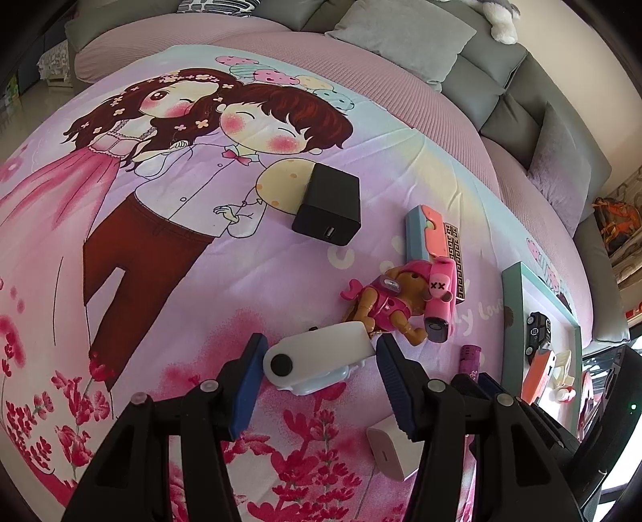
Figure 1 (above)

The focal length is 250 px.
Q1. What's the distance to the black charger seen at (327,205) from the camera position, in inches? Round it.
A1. The black charger seen at (327,205) sits about 6 inches away.

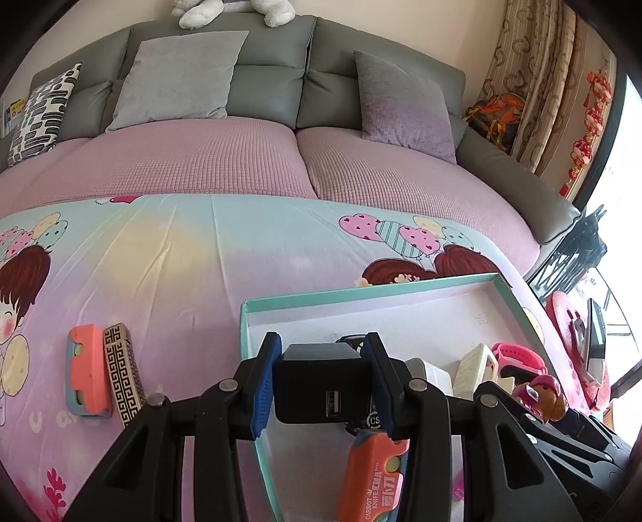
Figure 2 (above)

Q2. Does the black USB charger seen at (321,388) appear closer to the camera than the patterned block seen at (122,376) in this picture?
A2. Yep

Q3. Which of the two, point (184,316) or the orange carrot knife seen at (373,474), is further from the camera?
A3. Point (184,316), I'd say.

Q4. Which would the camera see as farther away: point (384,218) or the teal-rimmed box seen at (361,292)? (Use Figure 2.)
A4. My answer is point (384,218).

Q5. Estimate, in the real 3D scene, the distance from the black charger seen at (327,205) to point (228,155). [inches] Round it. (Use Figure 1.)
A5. Just about 4 inches.

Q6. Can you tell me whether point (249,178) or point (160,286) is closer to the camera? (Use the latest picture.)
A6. That's point (160,286).

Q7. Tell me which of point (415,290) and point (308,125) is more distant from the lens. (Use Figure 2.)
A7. The farther one is point (308,125).

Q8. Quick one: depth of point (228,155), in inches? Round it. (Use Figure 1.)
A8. It's roughly 7 inches from the lens.

